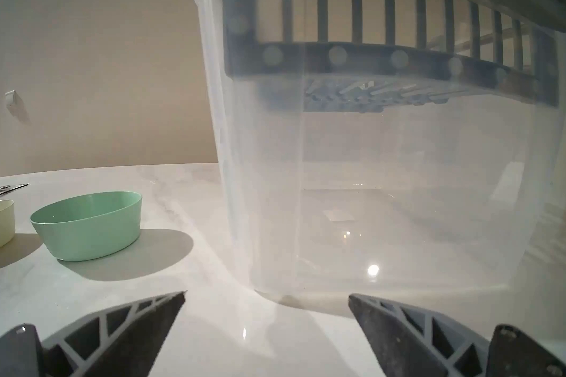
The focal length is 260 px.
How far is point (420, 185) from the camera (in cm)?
15.2
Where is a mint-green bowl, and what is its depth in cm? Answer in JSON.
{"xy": [87, 226], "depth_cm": 22.0}
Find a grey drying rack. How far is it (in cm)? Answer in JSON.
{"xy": [390, 44], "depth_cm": 12.0}
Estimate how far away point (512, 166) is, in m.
0.144
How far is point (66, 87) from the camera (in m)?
1.052
